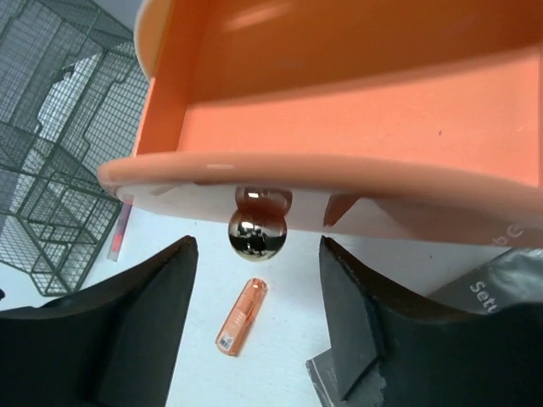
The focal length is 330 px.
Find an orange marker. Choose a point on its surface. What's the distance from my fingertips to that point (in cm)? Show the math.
Where the fingertips would meet: pixel (257, 245), depth ~ 14.9 cm
Orange marker: pixel (231, 338), depth ~ 34.7 cm
Ahead = object depth - fingertip depth = 34.7 - 14.9 = 19.8 cm
Right of the fingertips ~ -3.6 cm
Down from the fingertips ~ 12.0 cm
Distance = sqrt(ahead**2 + right**2 + down**2) = sqrt(19.8**2 + (-3.6)**2 + 12.0**2) = 23.4 cm
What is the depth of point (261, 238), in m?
0.123
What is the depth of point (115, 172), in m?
0.115
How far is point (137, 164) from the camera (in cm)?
10.7
